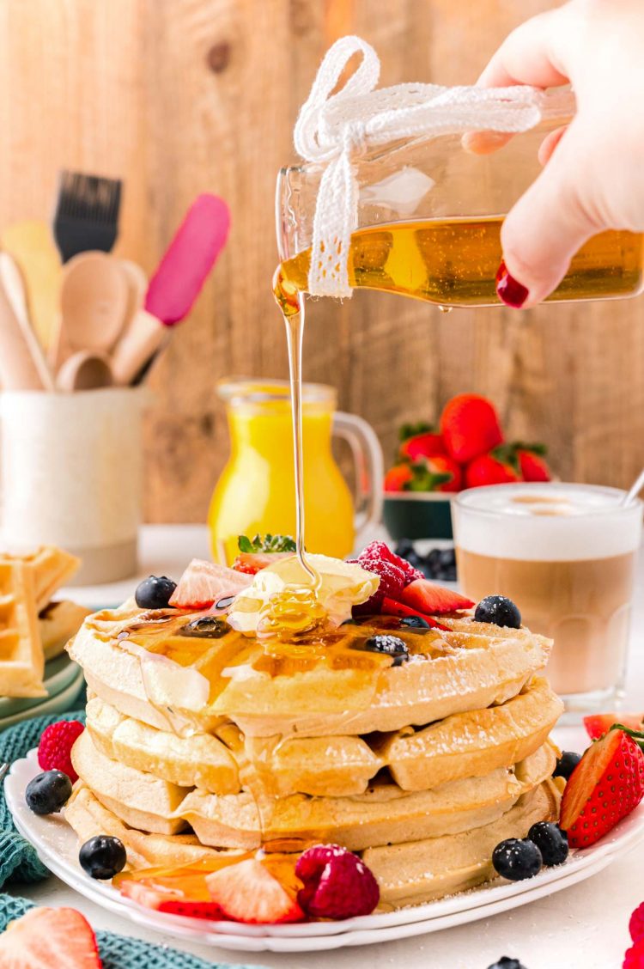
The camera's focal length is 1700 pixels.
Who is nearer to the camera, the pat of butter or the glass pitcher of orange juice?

pat of butter

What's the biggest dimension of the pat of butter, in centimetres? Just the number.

5.8

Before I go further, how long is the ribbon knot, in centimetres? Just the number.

9.8

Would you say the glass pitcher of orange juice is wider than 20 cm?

no

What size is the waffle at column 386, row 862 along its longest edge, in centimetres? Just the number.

17.7

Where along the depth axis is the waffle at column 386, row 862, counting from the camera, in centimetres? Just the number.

62.5

